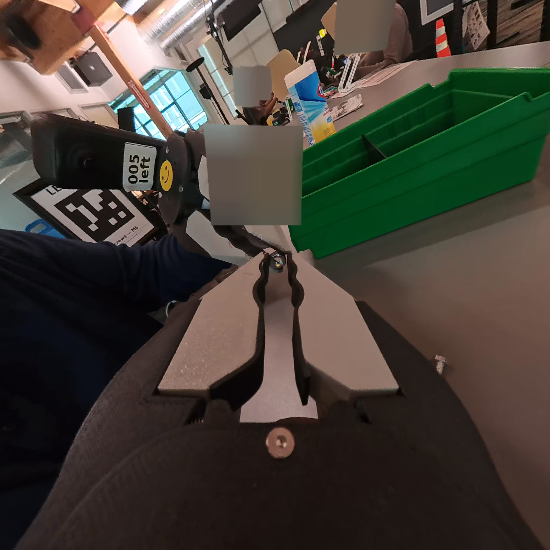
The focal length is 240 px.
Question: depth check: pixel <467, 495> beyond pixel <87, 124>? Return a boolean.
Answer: False

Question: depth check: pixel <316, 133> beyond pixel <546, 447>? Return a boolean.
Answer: True

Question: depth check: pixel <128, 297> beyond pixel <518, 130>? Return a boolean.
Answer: True

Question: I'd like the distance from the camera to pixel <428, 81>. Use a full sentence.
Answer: Pixel <428, 81> appears at a camera distance of 74.2 cm.

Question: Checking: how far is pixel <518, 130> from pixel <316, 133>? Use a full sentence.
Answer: The direct distance between pixel <518, 130> and pixel <316, 133> works out to 54.2 cm.

